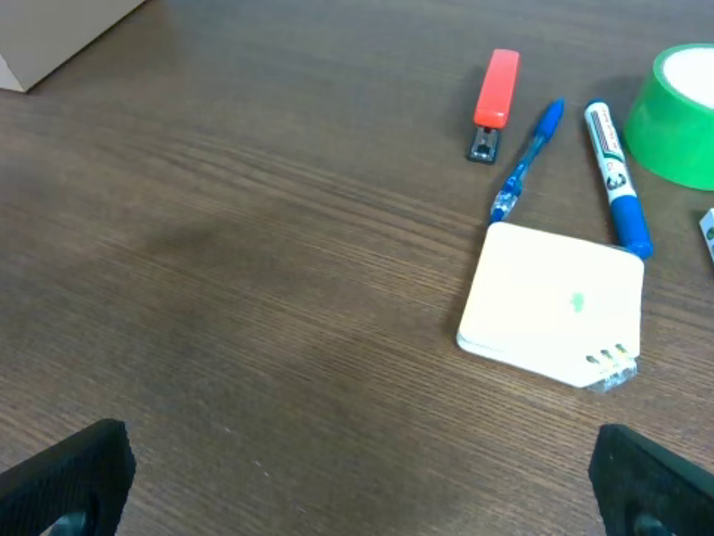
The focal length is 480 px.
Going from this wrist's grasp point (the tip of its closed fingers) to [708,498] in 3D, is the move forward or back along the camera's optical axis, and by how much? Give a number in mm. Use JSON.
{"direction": "back", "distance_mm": 31}

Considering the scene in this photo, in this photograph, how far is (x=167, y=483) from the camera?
0.647 feet

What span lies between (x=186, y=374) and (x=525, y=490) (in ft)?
0.516

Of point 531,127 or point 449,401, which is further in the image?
point 531,127

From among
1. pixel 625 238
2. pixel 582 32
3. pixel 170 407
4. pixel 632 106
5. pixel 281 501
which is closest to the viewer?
pixel 281 501

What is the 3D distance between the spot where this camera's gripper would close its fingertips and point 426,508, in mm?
116

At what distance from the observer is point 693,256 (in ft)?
0.875

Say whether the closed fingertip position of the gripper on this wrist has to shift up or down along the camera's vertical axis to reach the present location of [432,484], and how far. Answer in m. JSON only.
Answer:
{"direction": "down", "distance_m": 0.054}

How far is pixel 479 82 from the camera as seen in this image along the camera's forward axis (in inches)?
14.89

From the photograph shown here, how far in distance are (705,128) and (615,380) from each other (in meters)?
0.167

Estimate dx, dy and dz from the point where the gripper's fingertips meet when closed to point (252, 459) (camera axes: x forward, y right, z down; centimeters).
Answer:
(10.8, -4.5, 4.6)

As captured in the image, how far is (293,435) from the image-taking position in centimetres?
20.9

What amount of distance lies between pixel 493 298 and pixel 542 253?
0.132ft

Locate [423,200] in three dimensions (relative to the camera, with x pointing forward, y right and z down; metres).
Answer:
(0.298, 0.041, -0.042)

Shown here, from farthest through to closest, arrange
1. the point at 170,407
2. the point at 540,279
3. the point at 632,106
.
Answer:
the point at 632,106
the point at 540,279
the point at 170,407

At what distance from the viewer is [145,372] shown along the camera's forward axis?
228mm

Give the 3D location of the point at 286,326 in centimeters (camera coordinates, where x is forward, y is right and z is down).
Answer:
(24.3, -3.5, 2.9)

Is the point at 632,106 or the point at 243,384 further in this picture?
the point at 632,106

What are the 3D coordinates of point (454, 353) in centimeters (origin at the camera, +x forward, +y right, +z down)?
(23.2, 4.7, 4.1)

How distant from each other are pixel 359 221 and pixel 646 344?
16.4cm

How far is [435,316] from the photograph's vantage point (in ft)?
0.806

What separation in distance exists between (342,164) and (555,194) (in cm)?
13.6

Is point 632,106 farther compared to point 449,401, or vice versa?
point 632,106

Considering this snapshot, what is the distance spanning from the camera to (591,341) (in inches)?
8.60

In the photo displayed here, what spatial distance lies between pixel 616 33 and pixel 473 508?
43.2cm

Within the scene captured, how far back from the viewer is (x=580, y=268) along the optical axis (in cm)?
24.3

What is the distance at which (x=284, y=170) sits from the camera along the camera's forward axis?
316 millimetres
